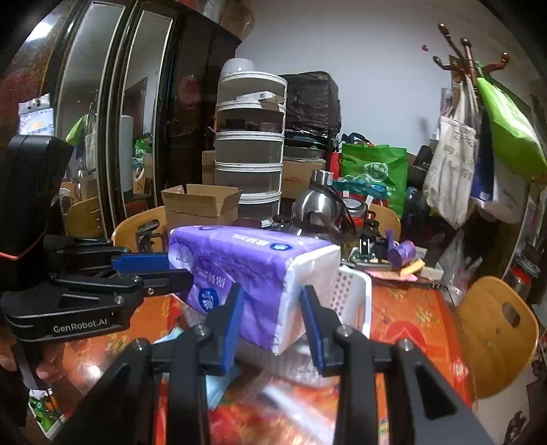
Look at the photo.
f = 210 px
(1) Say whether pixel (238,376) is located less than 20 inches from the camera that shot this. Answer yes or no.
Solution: yes
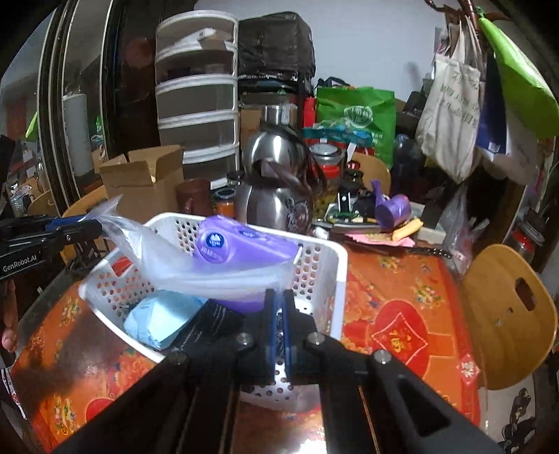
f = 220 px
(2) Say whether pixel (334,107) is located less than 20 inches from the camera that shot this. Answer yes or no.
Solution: no
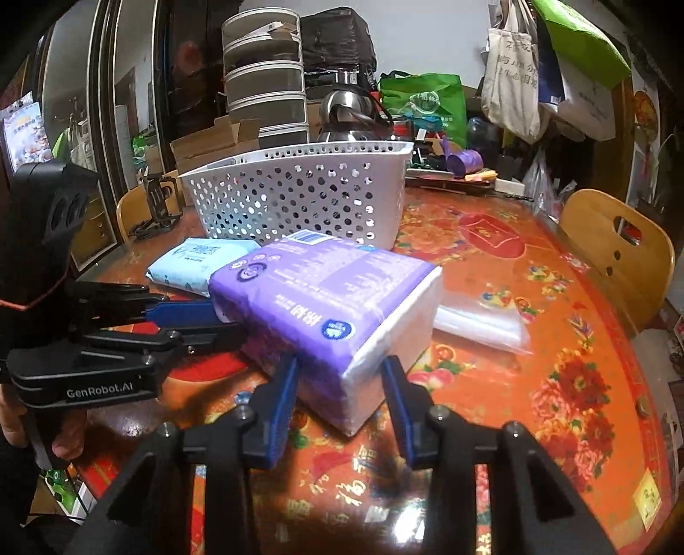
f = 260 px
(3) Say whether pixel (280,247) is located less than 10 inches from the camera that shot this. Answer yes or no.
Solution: yes
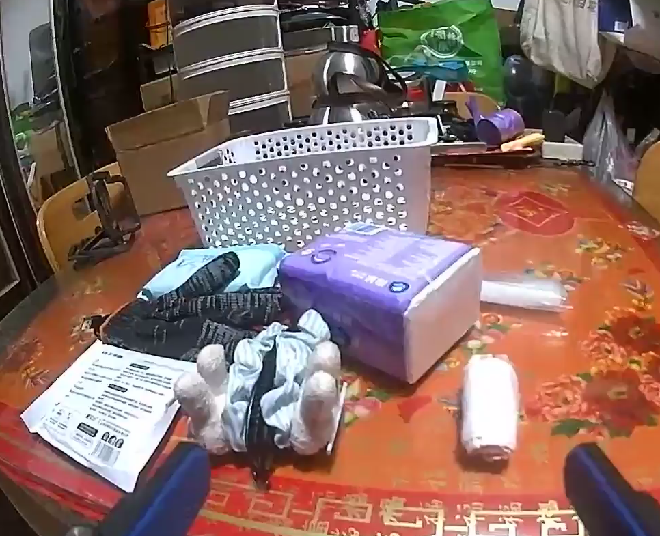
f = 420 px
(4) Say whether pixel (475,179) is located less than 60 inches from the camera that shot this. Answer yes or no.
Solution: yes
